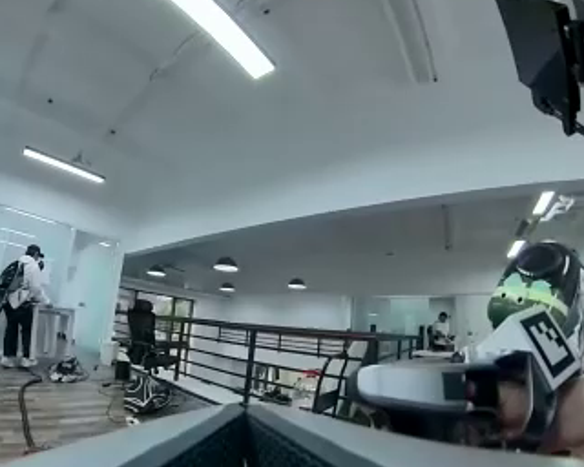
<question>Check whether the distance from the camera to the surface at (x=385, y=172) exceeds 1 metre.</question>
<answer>yes</answer>
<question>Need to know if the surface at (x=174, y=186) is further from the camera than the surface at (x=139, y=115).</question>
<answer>yes</answer>
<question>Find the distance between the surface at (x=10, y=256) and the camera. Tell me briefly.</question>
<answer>Roughly 3.09 metres.</answer>
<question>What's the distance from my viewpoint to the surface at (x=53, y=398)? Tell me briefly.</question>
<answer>Around 1.85 metres.</answer>
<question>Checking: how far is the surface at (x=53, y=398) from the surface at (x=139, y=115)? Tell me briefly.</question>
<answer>Around 3.93 metres, point to point.</answer>
